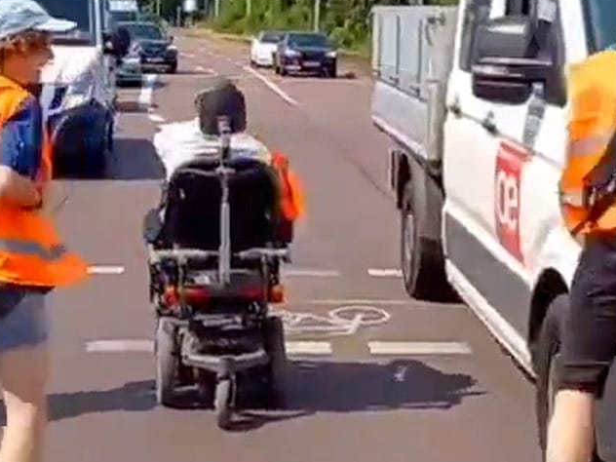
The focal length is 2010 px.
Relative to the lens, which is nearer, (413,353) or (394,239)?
(413,353)

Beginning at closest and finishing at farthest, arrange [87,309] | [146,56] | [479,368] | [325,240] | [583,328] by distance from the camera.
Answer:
[583,328], [479,368], [87,309], [325,240], [146,56]

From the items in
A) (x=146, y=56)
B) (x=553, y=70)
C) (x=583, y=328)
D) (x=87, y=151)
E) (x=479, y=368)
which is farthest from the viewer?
(x=146, y=56)

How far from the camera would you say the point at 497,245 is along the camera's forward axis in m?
8.10

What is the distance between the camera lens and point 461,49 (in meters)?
9.15

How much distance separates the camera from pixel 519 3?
814 centimetres

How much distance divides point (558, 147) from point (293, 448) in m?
1.99

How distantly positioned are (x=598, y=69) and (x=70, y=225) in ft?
36.4

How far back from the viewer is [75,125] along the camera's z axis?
70.5ft

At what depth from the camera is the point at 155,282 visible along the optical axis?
8.90 meters

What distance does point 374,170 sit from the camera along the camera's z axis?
23.2m

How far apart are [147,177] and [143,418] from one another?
1301cm

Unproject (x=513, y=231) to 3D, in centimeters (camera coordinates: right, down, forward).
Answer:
(79, 0, 768)

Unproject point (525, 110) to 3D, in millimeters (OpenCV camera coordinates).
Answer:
(812, -448, 7483)

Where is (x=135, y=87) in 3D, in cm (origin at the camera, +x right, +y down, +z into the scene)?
(-400, -334, 4691)

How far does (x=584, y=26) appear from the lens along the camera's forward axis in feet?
23.2

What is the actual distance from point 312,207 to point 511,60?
11645 mm

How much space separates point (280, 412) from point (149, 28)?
2049 inches

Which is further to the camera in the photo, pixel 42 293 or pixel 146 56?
pixel 146 56

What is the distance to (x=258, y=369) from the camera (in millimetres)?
8879

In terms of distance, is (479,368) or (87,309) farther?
(87,309)

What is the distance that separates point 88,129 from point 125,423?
44.0 ft

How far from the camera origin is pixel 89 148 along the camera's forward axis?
2197cm
